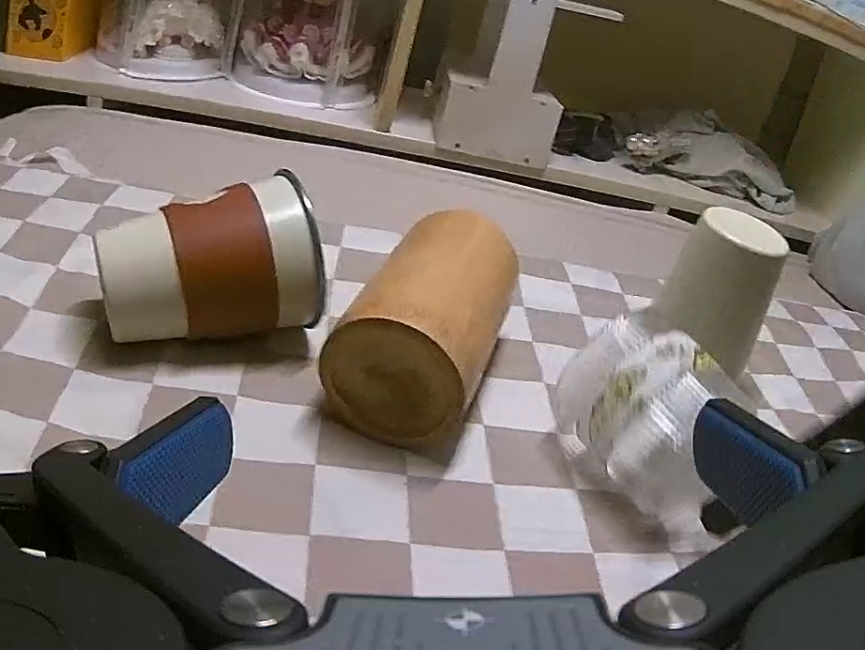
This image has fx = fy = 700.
### Suppose a light puff of air blows the wooden cup at (417, 324) slightly toward the camera's right. Do the wooden cup at (417, 324) and the brown sleeve at (210, 260) end up further apart or closer together?
further apart

### If the cream cup at (723, 298) drifted to the right in the image and the brown sleeve at (210, 260) didn't move, would the two get closer horizontally?
no

### Where would you grab the cream cup at (723, 298), its left or right side, to pull it in toward the middle of the image?
left

